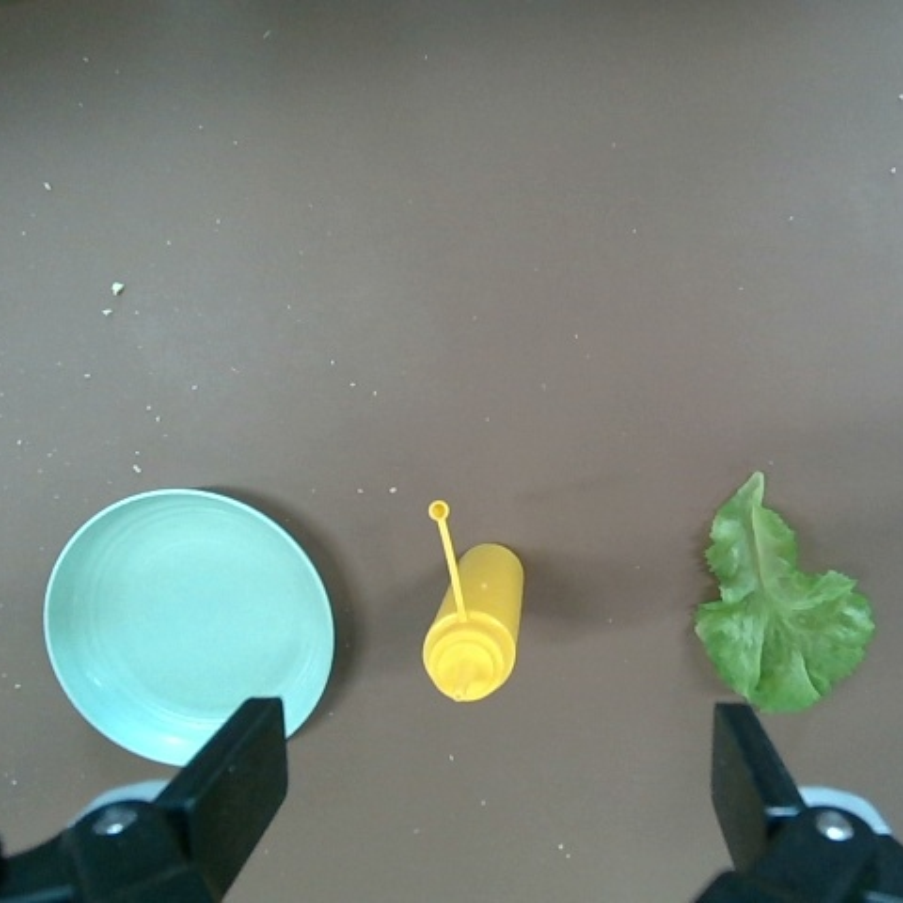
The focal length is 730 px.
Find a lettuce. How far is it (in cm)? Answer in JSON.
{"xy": [785, 631], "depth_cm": 50.3}
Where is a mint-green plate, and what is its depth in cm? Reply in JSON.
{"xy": [187, 610], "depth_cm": 51.0}
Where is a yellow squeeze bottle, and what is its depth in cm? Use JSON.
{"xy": [476, 629], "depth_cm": 36.3}
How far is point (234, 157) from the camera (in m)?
0.47
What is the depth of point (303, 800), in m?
0.54
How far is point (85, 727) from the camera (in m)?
0.53
